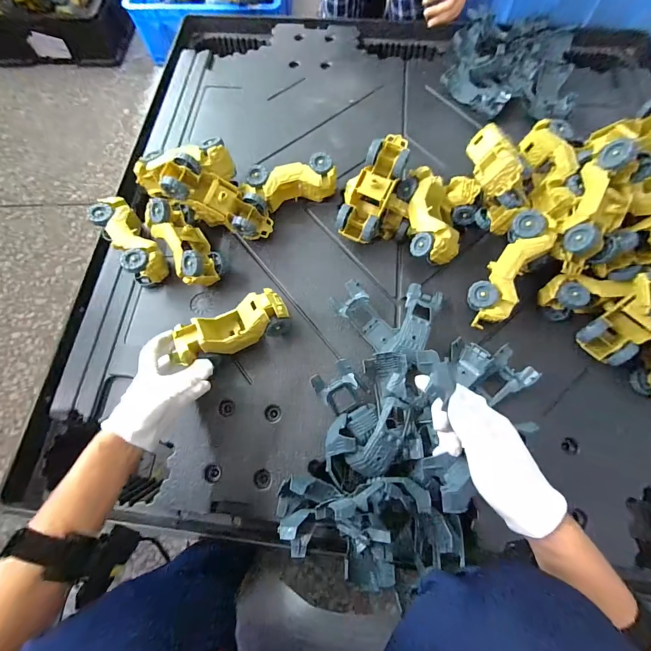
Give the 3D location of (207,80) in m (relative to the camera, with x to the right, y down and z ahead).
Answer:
(-0.252, -0.520, 0.686)

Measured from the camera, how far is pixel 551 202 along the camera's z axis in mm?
459

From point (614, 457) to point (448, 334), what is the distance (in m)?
0.264

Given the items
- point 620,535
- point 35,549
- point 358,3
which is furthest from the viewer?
point 358,3

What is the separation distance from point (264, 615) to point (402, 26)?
1.154m

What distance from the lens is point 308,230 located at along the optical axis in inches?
22.32

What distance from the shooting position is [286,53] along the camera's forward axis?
71.5cm

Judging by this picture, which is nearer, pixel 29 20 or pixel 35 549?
pixel 35 549

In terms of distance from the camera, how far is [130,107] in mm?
847

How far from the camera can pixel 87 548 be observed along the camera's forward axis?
325 millimetres

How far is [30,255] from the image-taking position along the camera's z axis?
0.739 m

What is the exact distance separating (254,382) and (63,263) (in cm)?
59.1

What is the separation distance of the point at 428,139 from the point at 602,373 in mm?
504

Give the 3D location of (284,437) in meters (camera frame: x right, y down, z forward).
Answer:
(-0.059, 0.162, 0.466)

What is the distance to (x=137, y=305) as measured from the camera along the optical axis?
53.9cm

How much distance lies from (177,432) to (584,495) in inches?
22.16

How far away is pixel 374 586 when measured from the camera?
38.4 cm

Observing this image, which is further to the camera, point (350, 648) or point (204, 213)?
point (204, 213)

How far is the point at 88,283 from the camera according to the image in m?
0.554

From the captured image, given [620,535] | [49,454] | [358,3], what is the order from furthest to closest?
[358,3], [49,454], [620,535]

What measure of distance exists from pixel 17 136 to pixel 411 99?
3.309 feet

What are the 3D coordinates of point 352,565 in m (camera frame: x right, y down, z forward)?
(0.034, 0.305, 0.410)

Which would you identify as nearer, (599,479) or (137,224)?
(599,479)
